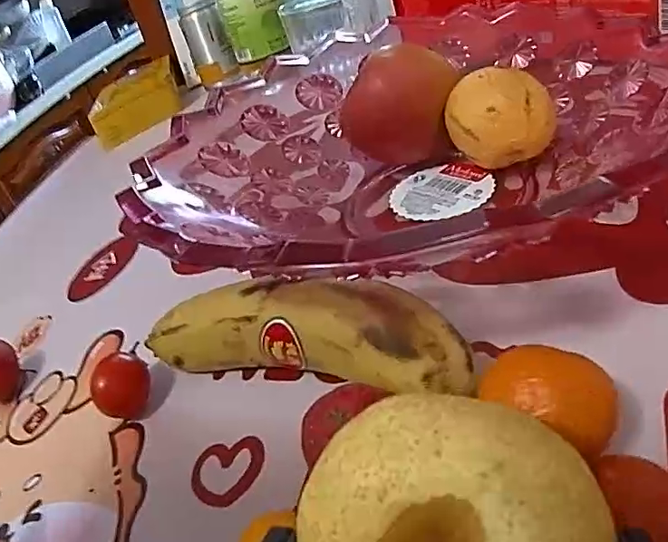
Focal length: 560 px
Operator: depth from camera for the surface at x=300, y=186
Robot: ~0.305 metres
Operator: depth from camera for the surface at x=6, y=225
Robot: ~0.558 metres
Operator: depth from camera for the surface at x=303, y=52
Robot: ~0.347 metres
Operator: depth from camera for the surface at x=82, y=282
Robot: ~0.352 metres
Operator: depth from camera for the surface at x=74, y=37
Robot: ~1.555 metres
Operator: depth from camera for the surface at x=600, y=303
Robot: ~0.192 metres
